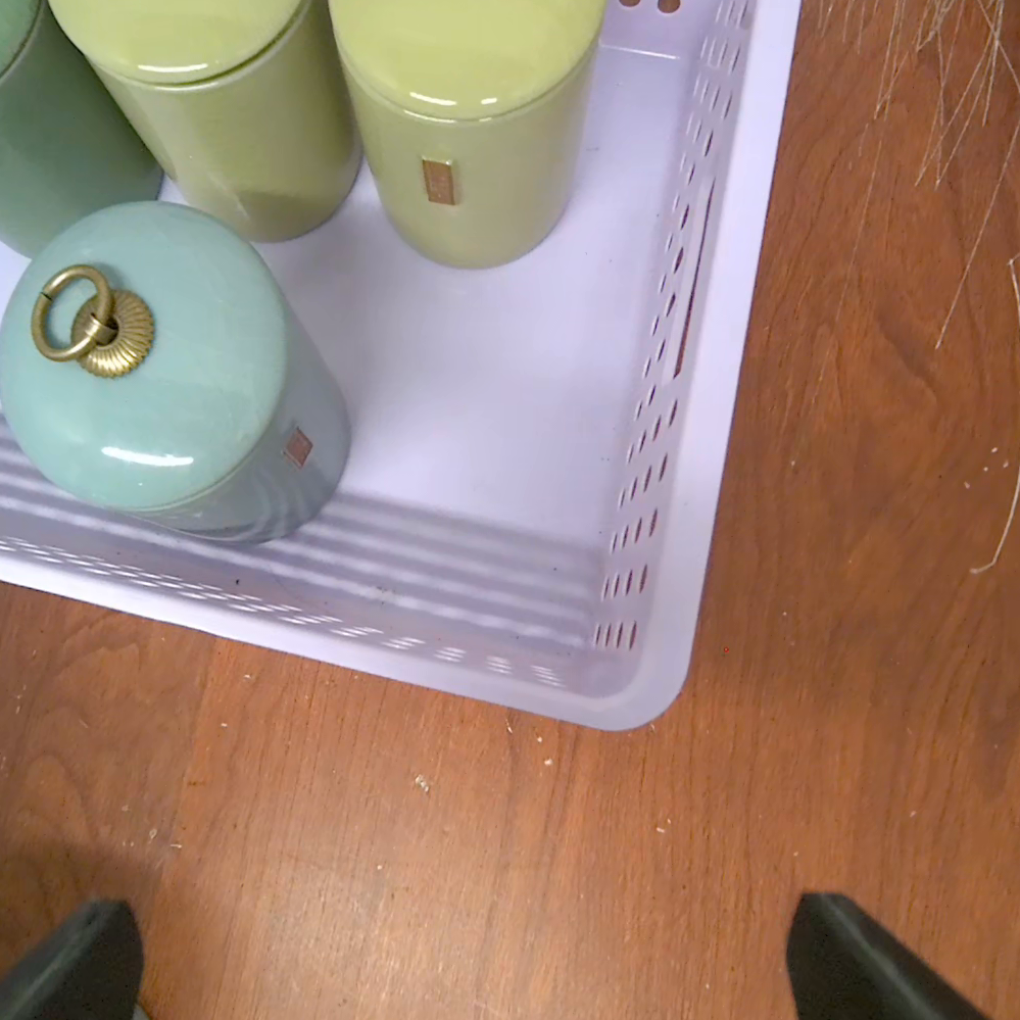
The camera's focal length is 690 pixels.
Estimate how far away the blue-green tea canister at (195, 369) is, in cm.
17.1
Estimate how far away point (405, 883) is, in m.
0.24
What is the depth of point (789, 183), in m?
0.27
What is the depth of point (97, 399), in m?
0.17
